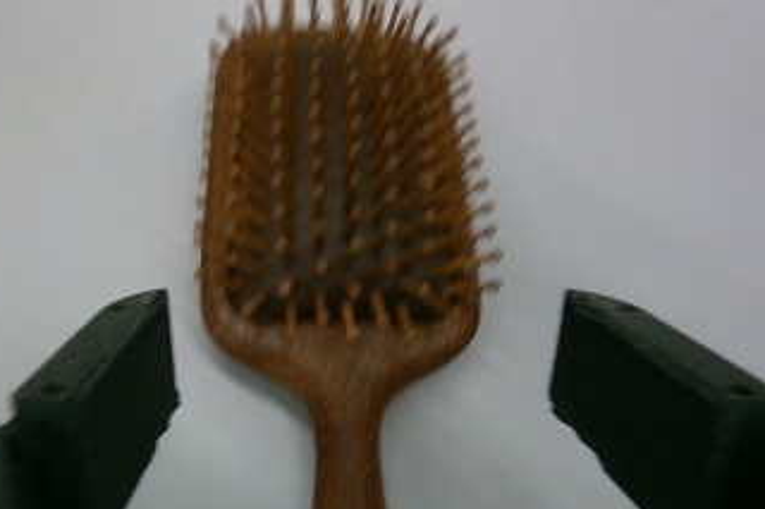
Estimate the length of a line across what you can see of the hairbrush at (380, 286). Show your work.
Actual size: about 9.5 cm
Opposite edges: (199, 286), (496, 286)
Size in the image = 496 - 199 = 297 px
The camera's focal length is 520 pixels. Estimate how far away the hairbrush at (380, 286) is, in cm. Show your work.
Distance from the camera = focal length * actual size / size in the image = 520 * 9.5 / 297 = 16.6 cm
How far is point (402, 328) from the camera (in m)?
0.147
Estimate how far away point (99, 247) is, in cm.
16.8
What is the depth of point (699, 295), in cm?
17.6
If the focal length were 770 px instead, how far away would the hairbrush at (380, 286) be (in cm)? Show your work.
Distance from the camera = focal length * actual size / size in the image = 770 * 9.5 / 297 = 24.6 cm
